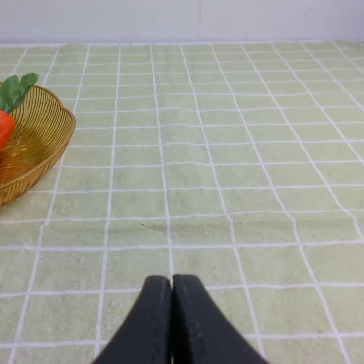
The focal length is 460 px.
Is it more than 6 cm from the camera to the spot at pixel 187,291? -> Yep
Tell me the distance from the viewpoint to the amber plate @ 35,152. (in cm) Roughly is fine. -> 43 cm
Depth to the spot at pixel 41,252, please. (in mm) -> 329 mm
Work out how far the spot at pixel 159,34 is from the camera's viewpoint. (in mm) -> 735 mm
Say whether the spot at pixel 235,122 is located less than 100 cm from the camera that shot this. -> Yep
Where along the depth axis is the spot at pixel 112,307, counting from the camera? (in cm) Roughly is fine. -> 29 cm
